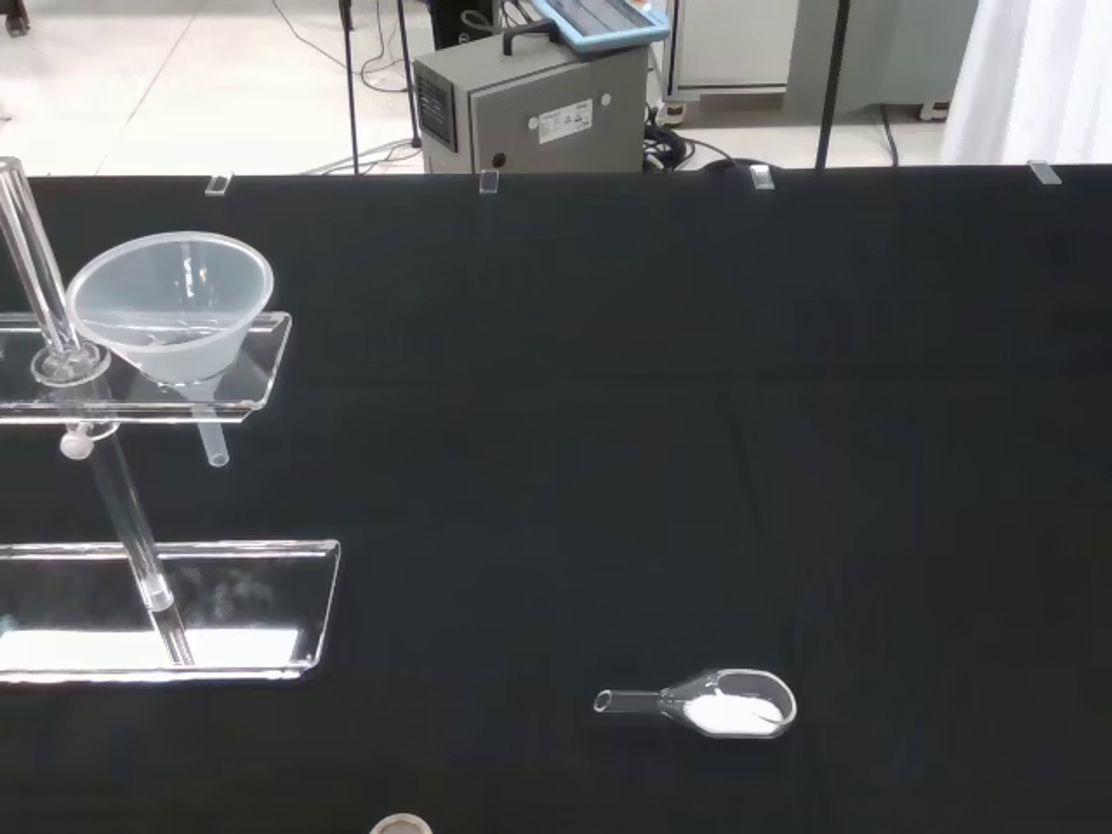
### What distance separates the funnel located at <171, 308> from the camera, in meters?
0.518

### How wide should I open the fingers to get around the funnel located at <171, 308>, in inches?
3.1

